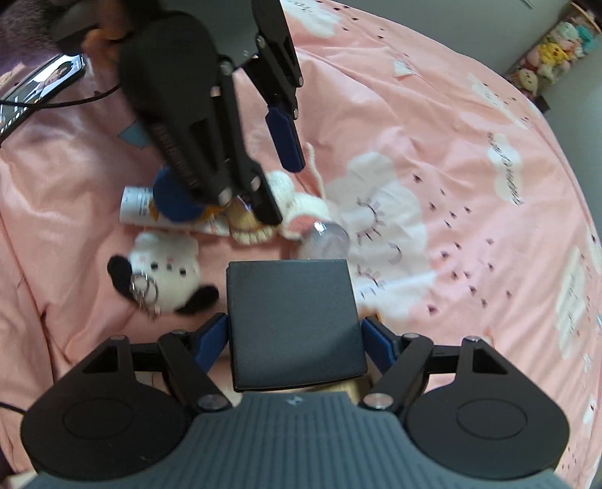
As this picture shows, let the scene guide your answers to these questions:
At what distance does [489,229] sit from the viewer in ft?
1.336

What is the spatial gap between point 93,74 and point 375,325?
0.353m

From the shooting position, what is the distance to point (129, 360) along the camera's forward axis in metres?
0.068

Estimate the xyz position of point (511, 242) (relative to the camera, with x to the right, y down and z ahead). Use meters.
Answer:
(0.381, -0.017, 0.392)

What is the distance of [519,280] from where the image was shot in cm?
37.1

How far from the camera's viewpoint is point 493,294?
0.346 metres

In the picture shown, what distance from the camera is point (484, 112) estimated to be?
48.1cm

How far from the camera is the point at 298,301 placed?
13.9 cm

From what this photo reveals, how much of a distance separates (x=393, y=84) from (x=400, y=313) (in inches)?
13.83

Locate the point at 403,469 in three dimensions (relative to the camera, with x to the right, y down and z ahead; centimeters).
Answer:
(1.8, 3.7, 3.5)

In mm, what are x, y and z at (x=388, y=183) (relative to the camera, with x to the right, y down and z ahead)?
(118, -88, 341)

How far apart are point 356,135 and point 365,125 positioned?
0.022 meters

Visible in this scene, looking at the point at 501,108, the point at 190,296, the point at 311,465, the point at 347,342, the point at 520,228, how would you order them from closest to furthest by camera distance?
the point at 311,465 < the point at 347,342 < the point at 190,296 < the point at 520,228 < the point at 501,108

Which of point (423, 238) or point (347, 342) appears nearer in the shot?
point (347, 342)

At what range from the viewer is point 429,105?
0.403 m

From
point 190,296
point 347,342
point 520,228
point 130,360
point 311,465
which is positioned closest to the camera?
point 311,465

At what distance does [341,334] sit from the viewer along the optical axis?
13.4 cm

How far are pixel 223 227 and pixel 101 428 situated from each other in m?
0.251

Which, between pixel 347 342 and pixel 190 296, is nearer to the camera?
pixel 347 342

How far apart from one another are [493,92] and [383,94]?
1.819 ft

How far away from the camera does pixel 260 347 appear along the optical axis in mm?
126

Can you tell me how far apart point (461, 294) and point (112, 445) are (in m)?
0.372

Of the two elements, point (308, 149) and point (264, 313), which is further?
point (308, 149)
